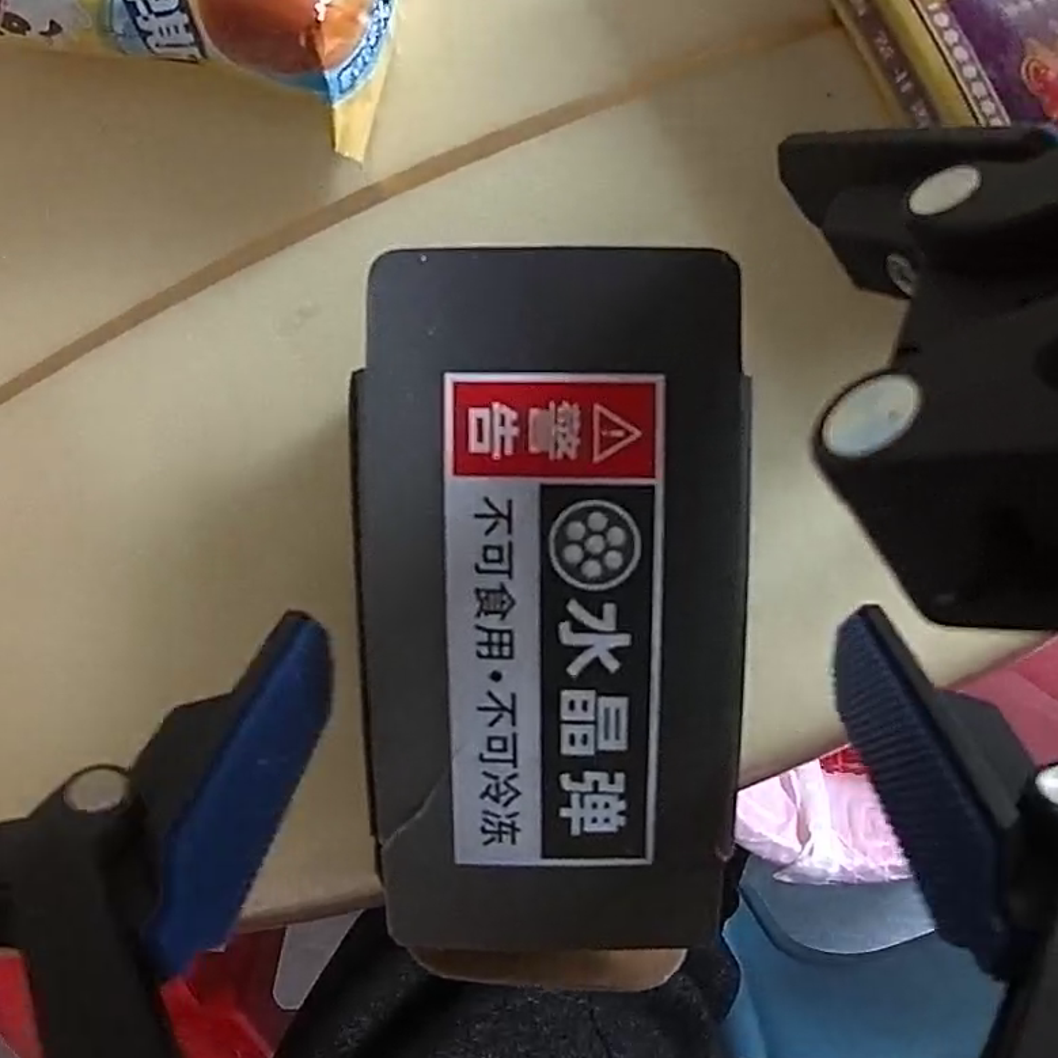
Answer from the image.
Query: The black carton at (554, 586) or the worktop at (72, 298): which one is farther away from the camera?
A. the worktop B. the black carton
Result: A
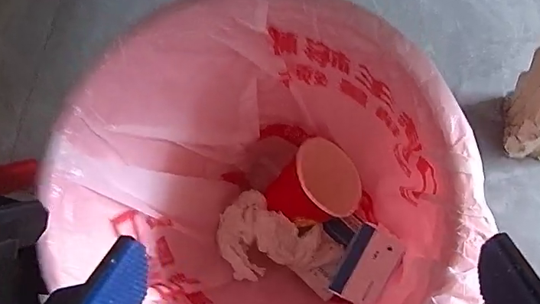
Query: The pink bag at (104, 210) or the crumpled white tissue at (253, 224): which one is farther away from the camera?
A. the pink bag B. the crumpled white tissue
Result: B
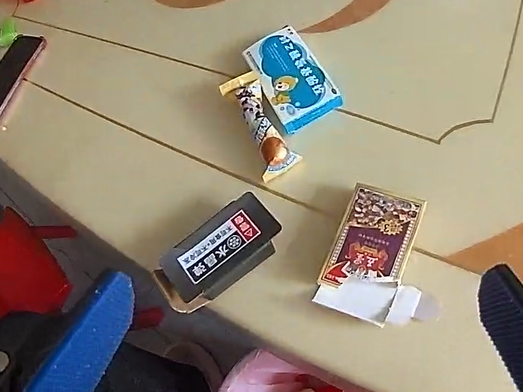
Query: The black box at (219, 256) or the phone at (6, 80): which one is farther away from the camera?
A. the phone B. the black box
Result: A
